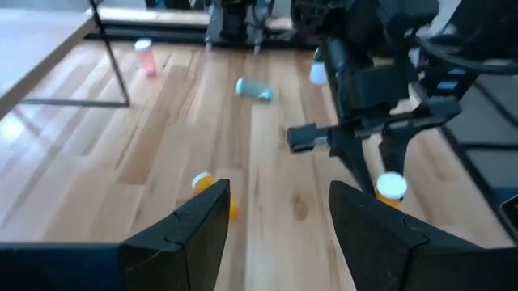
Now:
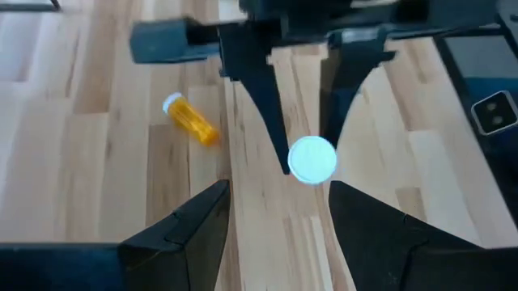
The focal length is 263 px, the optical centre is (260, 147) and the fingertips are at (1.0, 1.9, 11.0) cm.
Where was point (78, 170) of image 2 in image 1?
[108, 229]
